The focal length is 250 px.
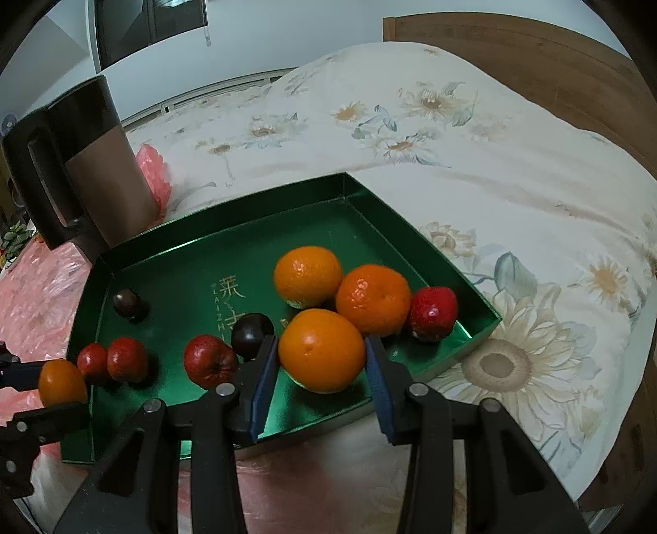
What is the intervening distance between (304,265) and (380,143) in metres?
0.313

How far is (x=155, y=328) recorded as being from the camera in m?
0.168

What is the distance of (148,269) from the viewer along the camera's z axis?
0.216m

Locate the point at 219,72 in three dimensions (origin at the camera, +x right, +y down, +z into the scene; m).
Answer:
(-0.739, -1.475, 1.276)

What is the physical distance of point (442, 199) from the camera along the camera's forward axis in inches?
9.89

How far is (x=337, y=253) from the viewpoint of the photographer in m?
0.215

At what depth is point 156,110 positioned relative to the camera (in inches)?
51.08

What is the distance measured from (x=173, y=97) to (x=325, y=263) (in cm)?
206.0

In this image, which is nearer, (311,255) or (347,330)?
(347,330)

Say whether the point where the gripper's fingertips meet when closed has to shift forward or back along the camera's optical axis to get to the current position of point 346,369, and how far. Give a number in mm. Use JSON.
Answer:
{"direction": "back", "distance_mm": 29}

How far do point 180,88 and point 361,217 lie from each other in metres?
1.971

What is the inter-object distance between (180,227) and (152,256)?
0.047 m

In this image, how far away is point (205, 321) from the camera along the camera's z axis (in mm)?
172

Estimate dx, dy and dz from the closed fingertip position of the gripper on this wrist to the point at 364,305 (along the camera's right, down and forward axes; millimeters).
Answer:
(22, -20, 7)

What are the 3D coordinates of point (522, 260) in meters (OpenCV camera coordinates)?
(0.181, -0.013, 0.175)

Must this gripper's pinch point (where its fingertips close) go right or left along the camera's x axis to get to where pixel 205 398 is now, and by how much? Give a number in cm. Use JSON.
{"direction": "left", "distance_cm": 3.9}

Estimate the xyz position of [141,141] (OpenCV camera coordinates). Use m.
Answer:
(-0.692, -0.514, 0.680)

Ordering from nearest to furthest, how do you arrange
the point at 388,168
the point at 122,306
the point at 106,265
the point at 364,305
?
the point at 364,305
the point at 122,306
the point at 106,265
the point at 388,168

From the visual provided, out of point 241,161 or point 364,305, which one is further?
point 241,161

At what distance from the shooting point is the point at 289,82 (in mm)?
772

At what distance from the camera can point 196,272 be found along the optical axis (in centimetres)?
20.8

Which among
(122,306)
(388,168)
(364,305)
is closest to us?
(364,305)

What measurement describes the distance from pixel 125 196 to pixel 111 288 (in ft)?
0.368

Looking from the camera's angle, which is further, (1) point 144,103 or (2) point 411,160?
(1) point 144,103

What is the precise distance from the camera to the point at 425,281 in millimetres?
187

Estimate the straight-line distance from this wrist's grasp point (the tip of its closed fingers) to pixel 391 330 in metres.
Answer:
0.040

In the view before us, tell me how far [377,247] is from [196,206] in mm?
224
